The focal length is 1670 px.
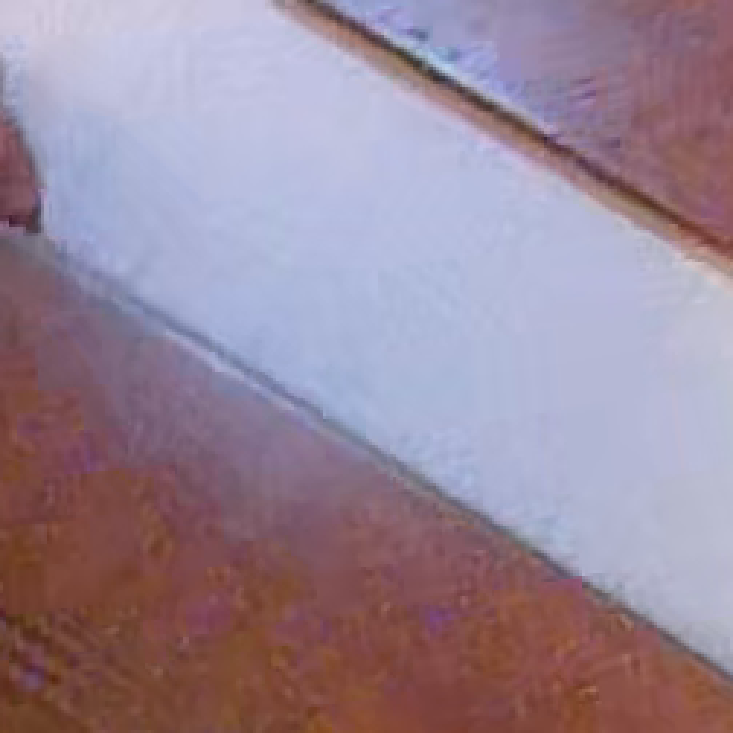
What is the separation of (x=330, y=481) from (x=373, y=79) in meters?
0.159

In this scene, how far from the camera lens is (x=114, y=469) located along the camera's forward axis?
0.586 meters

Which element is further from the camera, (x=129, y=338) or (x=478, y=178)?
(x=478, y=178)

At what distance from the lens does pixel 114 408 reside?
0.584 metres

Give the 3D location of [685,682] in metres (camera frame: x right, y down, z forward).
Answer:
(0.110, 0.109, 0.578)

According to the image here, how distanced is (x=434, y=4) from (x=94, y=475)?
21.7cm

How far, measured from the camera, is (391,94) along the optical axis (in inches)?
25.31

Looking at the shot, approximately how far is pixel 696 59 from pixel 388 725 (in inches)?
10.59

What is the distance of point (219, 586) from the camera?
1.934ft

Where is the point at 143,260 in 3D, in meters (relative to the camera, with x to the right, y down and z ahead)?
(-0.086, -0.041, 0.649)

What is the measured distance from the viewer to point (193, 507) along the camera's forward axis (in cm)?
59.1

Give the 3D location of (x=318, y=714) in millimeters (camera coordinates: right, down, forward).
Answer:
(-17, 120, 583)

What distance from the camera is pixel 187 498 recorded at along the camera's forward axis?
59.1cm

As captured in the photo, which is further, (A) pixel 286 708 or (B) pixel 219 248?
(B) pixel 219 248

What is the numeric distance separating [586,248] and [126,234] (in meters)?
0.178

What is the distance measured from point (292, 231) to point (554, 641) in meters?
0.186

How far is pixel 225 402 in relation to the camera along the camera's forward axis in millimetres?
591

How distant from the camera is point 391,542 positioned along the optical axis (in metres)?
0.595

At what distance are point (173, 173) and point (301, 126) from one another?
0.174ft

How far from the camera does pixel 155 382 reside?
0.586 meters
